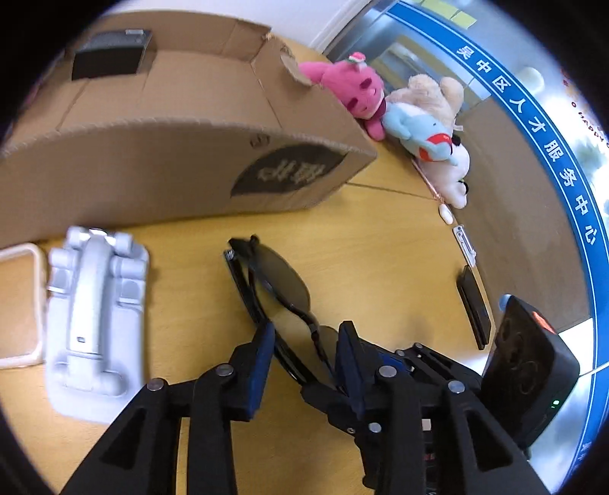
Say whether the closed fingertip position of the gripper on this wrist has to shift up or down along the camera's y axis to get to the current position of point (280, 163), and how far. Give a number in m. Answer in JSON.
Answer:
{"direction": "up", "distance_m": 0.094}

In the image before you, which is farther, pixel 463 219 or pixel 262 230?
pixel 463 219

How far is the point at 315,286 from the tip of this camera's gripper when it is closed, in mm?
66

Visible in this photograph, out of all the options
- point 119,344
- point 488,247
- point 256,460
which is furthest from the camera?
point 488,247

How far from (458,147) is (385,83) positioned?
0.436m

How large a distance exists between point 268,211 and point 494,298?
68.5 cm

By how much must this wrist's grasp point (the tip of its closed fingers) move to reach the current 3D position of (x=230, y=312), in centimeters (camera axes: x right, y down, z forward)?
(-5.0, -0.3, 1.6)

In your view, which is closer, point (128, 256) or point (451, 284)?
point (128, 256)

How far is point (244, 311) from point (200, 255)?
0.049 m

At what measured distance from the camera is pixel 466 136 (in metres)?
0.483

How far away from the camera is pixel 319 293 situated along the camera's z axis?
0.637 feet

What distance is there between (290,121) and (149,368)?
0.274 metres

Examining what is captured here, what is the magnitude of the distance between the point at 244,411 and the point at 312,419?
0.355ft

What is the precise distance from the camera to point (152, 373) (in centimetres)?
10.3

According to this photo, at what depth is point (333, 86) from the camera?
339 millimetres

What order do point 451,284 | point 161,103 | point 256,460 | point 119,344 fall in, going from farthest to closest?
point 451,284 → point 161,103 → point 256,460 → point 119,344

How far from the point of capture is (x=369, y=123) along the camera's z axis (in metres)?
0.410

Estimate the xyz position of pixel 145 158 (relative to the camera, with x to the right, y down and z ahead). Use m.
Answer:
(-0.073, -0.047, 0.080)

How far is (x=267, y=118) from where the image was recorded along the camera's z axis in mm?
244

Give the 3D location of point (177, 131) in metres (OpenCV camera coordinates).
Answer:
(-0.054, -0.055, 0.076)

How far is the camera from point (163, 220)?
5.53 inches

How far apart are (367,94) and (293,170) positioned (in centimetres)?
33.5

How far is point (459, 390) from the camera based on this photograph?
0.202 feet

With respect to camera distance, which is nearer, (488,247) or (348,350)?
(348,350)

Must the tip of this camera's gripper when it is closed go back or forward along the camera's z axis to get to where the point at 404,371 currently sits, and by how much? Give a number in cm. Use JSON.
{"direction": "back", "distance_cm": 5.4}

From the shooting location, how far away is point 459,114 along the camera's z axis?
47.2 cm

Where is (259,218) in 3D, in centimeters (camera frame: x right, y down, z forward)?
(-3.8, -3.7, 18.9)
